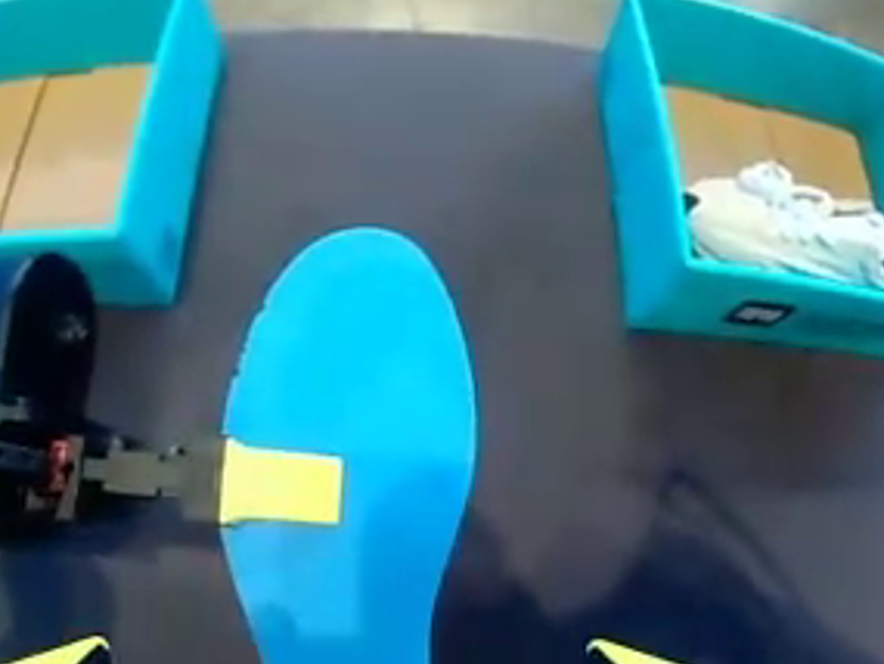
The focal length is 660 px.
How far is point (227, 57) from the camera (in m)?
0.628
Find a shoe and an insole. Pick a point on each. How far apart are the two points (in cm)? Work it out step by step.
Shoe: at (758, 218), depth ≈ 48.3 cm
Insole: at (352, 367), depth ≈ 22.8 cm
Gap across the image ≈ 39.6 cm
Depth gap = 48.3 - 22.8 = 25.5 cm
Distance = √(gap across the image² + depth gap²) = √(39.6² + 25.5²) = 47.1 cm
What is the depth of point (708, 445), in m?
0.524
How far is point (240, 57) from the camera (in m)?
0.626
